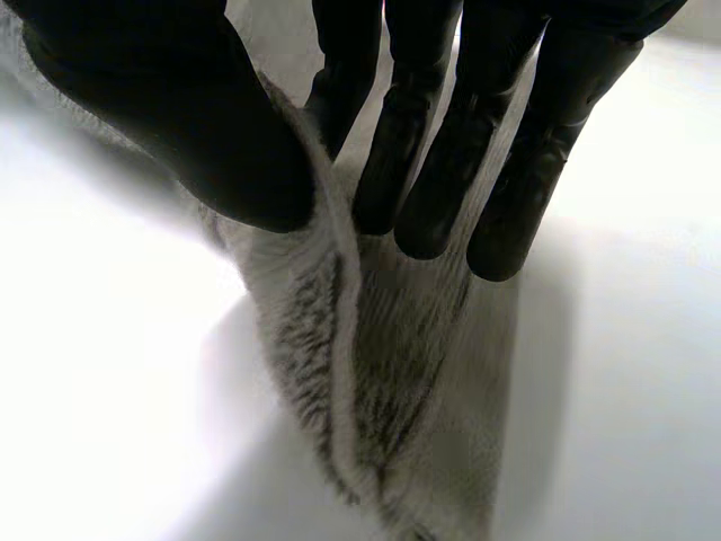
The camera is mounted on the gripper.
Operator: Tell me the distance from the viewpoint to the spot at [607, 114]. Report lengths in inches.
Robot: Somewhere near 12.2in.
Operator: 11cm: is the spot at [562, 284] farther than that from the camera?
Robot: yes
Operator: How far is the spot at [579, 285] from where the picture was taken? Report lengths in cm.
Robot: Around 16.2cm.
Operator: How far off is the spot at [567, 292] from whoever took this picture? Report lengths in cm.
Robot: I'd say 16.0cm.
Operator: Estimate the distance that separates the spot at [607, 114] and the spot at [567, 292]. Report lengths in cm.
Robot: My estimate is 21.6cm.
